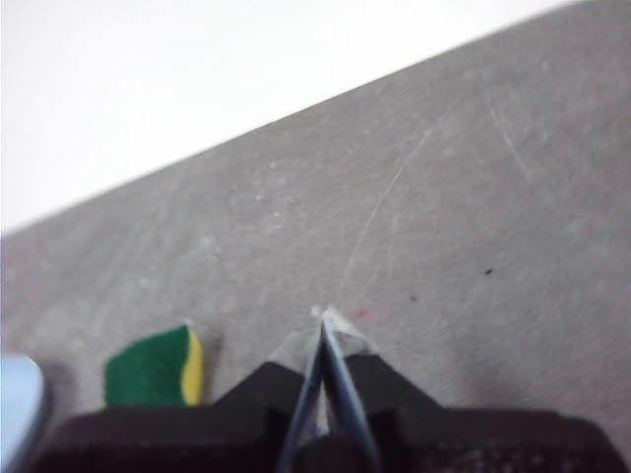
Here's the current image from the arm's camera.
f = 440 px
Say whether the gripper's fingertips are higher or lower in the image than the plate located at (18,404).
Higher.

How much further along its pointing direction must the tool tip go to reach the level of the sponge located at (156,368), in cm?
12.6 cm.

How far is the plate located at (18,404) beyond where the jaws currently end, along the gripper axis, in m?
0.179 m.

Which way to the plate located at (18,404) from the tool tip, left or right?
Left.

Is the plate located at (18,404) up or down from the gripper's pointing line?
Down.

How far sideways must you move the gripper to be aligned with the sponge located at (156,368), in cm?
Left: 10.9 cm.

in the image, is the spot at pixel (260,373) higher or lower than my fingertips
Lower.

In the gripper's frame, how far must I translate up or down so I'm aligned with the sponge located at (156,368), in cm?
Down: 11.5 cm.

